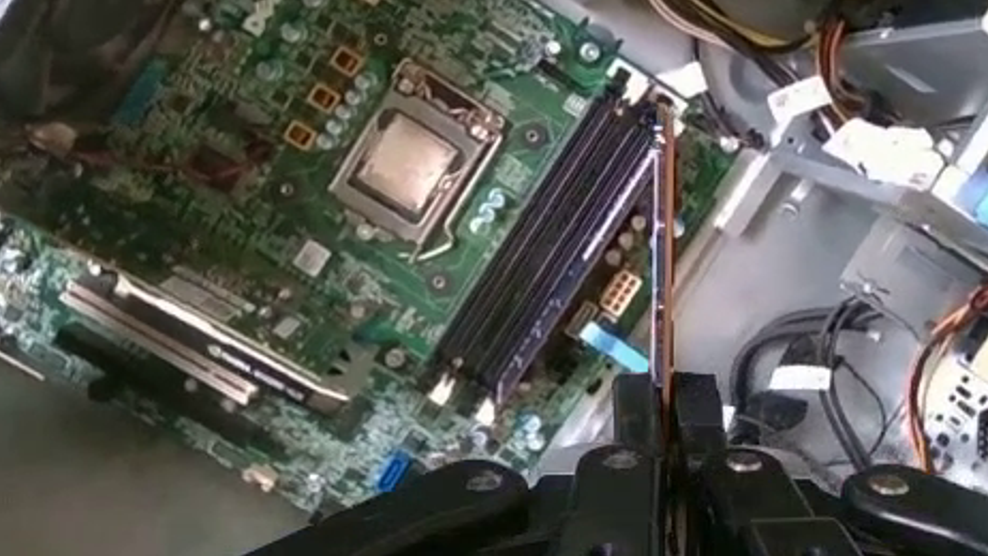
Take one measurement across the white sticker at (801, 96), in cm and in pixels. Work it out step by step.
Real span ≈ 2.4 cm
Opposite edges: (770, 110), (825, 87)
Span in the image = sqrt((825 - 770)^2 + (110 - 87)^2) = 60 px
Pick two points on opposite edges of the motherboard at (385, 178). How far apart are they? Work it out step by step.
Real span ≈ 24.8 cm
Opposite edges: (144, 416), (554, 13)
Span in the image = sqrt((554 - 144)^2 + (416 - 13)^2) = 575 px
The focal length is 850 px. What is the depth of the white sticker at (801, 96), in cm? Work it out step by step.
Distance = focal length * real span / span in the image = 850 * 2.4 / 60 = 34.0 cm
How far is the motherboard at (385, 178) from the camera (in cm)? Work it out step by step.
Distance = focal length * real span / span in the image = 850 * 24.8 / 575 = 36.7 cm
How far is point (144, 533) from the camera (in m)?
0.312
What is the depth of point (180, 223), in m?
0.349
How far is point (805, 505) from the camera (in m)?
0.106
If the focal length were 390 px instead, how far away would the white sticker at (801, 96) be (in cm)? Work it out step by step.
Distance = focal length * real span / span in the image = 390 * 2.4 / 60 = 15.6 cm
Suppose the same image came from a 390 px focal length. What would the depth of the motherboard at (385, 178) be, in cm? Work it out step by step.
Distance = focal length * real span / span in the image = 390 * 24.8 / 575 = 16.8 cm
